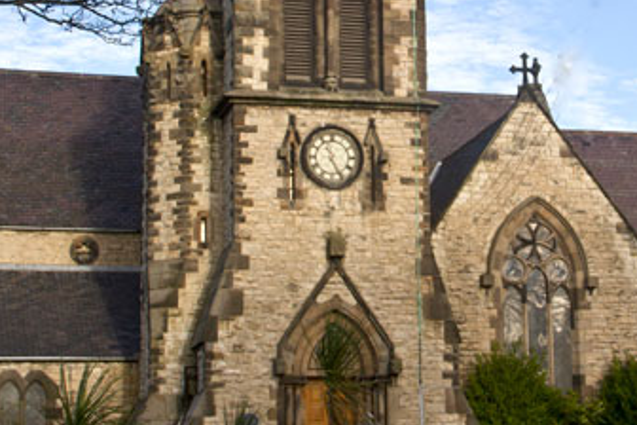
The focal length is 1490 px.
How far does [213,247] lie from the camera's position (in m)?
36.6

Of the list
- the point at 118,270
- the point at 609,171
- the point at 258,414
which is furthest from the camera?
the point at 609,171

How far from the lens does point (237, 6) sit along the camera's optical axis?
35580mm

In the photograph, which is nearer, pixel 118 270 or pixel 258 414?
pixel 258 414

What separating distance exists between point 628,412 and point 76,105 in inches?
721

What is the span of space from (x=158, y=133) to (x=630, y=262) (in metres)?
12.5

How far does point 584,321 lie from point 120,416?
11747 millimetres

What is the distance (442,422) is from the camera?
34.3 meters

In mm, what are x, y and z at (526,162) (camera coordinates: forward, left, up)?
(38221, -5343, 1290)

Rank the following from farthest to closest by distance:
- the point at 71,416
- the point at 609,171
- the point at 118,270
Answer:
the point at 609,171, the point at 118,270, the point at 71,416

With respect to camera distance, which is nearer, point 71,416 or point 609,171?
point 71,416

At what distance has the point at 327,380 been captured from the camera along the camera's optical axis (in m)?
27.1

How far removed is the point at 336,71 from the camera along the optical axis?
36028 millimetres

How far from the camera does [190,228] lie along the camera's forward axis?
36.4 meters

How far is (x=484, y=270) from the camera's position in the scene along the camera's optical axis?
37.5 m

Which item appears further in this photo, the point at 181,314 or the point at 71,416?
the point at 181,314

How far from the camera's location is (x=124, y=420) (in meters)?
35.6

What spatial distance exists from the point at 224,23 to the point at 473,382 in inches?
426

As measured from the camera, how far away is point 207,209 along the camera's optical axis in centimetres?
3677

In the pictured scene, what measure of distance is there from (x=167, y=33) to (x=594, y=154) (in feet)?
53.5

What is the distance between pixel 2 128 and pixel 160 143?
294 inches

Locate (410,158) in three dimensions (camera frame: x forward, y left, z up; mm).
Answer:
(35952, -2213, 1302)

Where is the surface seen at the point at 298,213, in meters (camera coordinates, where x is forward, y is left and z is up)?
(35.04, 0.46, -0.02)
